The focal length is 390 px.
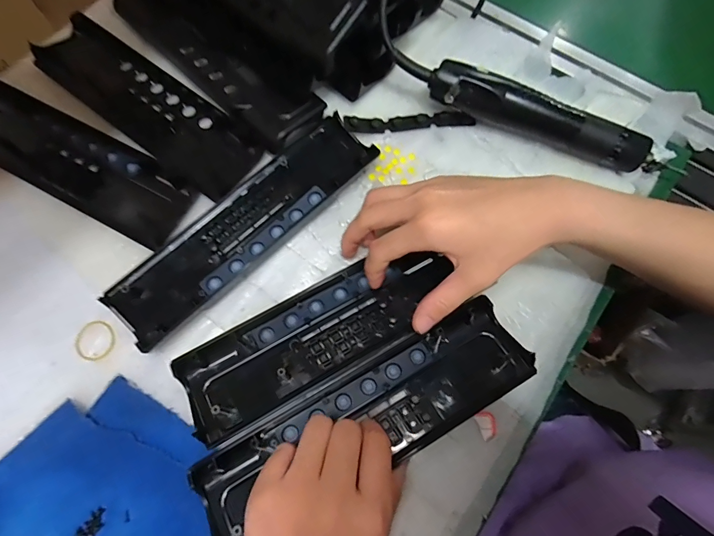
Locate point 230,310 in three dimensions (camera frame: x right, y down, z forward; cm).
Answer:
(-10.2, 3.4, 31.7)

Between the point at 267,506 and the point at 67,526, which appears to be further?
the point at 67,526

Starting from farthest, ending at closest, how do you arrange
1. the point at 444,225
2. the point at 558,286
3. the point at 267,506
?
the point at 558,286 → the point at 444,225 → the point at 267,506

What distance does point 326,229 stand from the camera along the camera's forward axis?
341mm

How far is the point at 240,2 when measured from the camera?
14.06 inches

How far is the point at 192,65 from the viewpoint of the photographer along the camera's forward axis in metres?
0.369

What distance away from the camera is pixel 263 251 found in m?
0.330

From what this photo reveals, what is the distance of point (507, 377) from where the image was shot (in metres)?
0.295

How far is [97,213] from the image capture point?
338mm

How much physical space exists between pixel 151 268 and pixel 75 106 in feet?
0.602

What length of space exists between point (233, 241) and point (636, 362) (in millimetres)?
1051

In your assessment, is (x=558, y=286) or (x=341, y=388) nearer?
(x=341, y=388)

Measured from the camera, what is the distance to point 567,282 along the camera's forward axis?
332 millimetres

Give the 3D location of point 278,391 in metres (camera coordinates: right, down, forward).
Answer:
(-0.059, 0.092, 0.293)

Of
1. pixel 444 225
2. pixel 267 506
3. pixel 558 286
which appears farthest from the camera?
pixel 558 286

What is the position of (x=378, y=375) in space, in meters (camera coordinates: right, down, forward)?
(0.016, 0.082, 0.299)

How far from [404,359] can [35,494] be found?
0.892ft

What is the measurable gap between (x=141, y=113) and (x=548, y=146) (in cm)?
37.9

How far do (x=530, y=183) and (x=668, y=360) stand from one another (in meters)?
0.927

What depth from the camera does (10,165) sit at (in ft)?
1.144

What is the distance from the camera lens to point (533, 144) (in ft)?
1.195

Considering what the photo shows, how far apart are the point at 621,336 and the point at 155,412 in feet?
3.291

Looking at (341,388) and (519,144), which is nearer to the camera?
(341,388)
